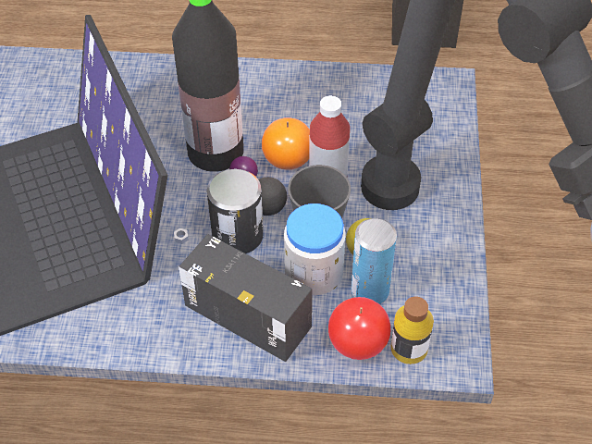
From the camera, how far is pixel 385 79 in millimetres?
1608

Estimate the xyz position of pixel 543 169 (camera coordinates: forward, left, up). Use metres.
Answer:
(2.642, -0.675, 0.142)

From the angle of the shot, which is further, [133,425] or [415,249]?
[133,425]

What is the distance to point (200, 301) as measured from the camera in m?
1.293

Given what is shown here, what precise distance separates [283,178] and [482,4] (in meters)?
1.825

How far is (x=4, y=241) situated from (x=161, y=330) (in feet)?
0.903

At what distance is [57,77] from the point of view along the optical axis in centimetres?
161.3

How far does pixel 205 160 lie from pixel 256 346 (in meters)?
0.323

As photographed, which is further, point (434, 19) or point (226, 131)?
point (226, 131)

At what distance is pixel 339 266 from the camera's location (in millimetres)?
1313

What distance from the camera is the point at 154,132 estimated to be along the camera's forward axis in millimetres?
1534

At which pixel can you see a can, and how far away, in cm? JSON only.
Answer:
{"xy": [373, 259], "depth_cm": 124.1}

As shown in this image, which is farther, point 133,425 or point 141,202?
point 133,425

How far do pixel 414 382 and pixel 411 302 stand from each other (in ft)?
0.379

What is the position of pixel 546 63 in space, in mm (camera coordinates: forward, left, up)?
(1017, -263, 166)

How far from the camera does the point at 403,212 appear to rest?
4.699ft

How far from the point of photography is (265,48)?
2.949 metres

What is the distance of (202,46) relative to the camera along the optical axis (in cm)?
129.4
